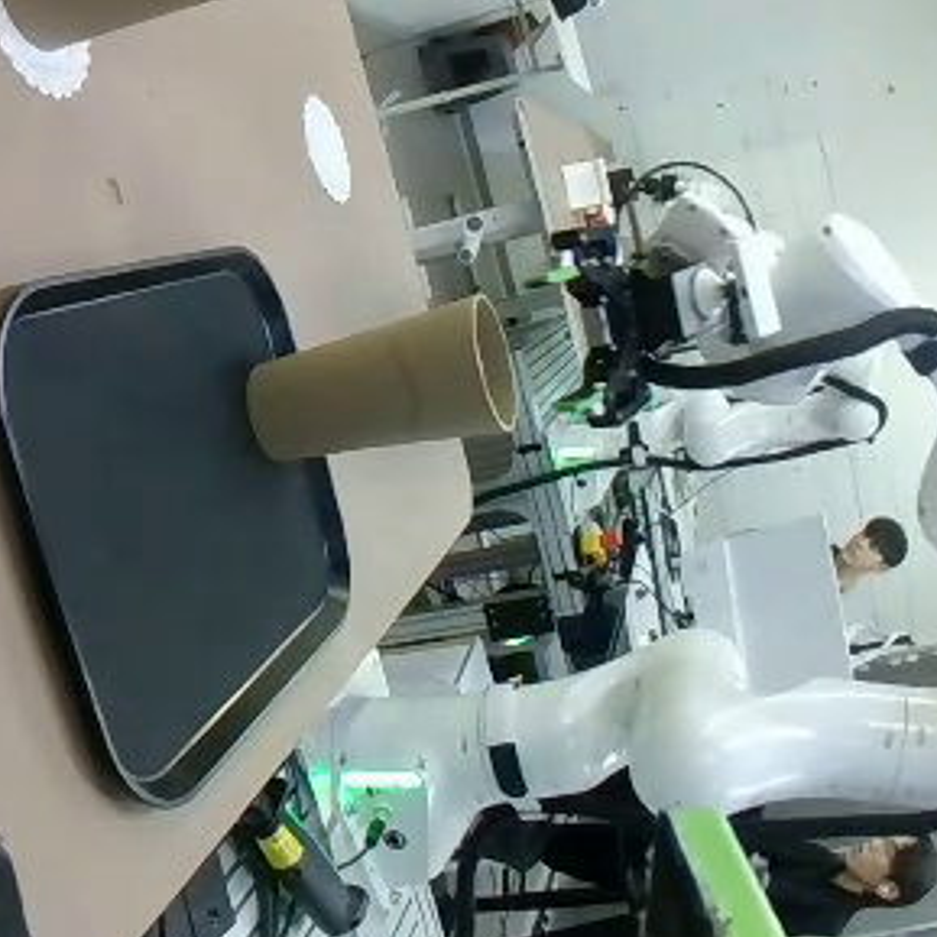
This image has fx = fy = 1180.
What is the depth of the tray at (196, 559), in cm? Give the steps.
Actual size ≈ 26.2 cm
Edge pixels: (110, 273), (239, 738)
Apparent size = √((239 - 110)² + (738 - 273)²) = 483 px
Depth = focal length · actual size / apparent size = 1180 · 26.2 / 483 = 64.0 cm
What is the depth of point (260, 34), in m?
0.894
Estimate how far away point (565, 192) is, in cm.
247.9
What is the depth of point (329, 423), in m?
0.726
